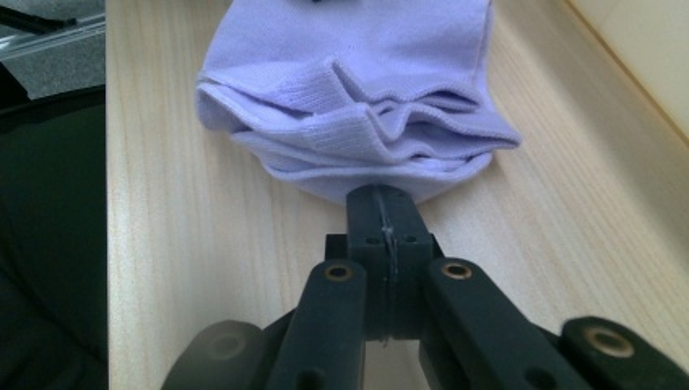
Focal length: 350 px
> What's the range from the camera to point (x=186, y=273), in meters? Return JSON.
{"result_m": 0.113}
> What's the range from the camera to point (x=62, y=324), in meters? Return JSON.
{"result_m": 0.204}
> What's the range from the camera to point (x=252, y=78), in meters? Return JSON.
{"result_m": 0.096}
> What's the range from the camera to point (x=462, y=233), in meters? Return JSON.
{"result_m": 0.113}
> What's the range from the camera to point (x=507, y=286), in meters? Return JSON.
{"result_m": 0.105}
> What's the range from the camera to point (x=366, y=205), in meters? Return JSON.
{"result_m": 0.085}
